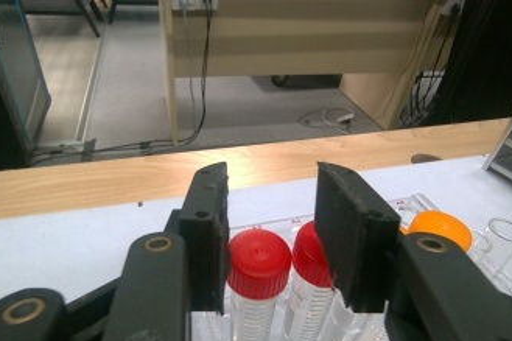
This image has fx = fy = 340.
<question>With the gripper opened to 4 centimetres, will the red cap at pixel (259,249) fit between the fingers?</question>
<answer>Yep.</answer>
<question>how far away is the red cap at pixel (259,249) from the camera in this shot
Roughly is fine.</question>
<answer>10 centimetres.</answer>
